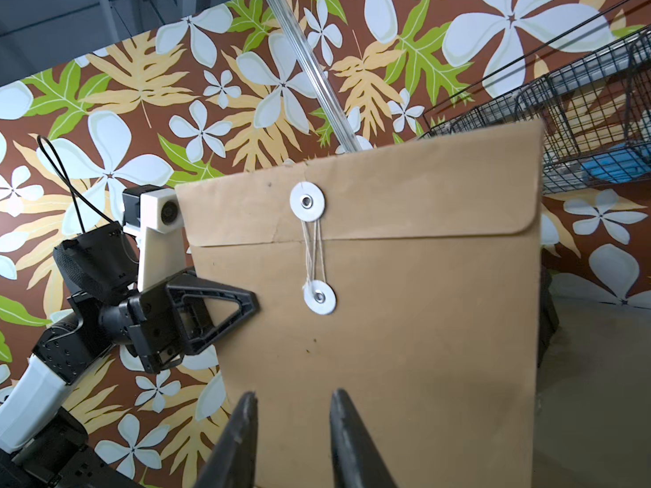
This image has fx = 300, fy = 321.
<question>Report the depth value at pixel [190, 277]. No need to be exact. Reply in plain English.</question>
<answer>The camera is 0.25 m from pixel [190, 277].</answer>
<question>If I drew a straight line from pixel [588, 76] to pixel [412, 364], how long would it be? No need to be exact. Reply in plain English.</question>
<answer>Estimated: 0.47 m.</answer>
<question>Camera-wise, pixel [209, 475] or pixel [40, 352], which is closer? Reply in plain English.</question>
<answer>Pixel [209, 475] sits closer.</answer>
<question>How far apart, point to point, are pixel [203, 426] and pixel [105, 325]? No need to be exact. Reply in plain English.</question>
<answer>Approximately 0.54 m.</answer>
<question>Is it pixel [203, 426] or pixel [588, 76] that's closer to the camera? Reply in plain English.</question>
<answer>Pixel [588, 76], it seems.</answer>
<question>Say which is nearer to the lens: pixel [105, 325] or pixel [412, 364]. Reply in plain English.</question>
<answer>It looks like pixel [412, 364] is nearer.</answer>
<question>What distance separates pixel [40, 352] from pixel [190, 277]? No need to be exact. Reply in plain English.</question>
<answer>They're about 0.23 m apart.</answer>
